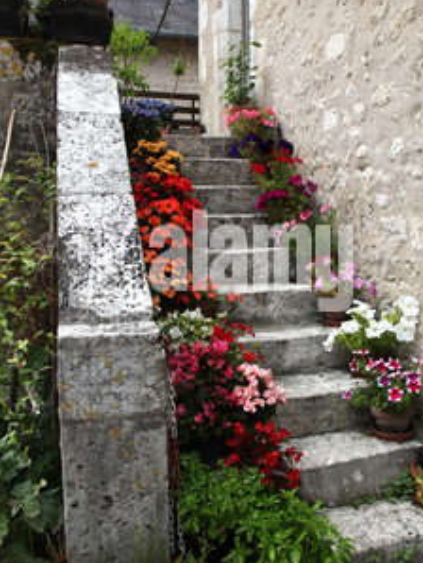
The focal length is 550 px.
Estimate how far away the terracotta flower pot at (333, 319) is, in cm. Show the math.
Edges: (320, 317), (346, 316)
Physical span ≈ 16.2 cm
Span in the image = √((346 − 320)² + (317 − 316)²) = 26 px
Depth = focal length × physical span ÷ span in the image = 550 × 16.2 ÷ 26 = 342.7 cm
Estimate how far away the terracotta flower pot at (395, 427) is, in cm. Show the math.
Edges: (370, 424), (414, 424)
Physical span ≈ 22.0 cm
Span in the image = 414 − 370 = 44 px
Depth = focal length × physical span ÷ span in the image = 550 × 22.0 ÷ 44 = 275.0 cm
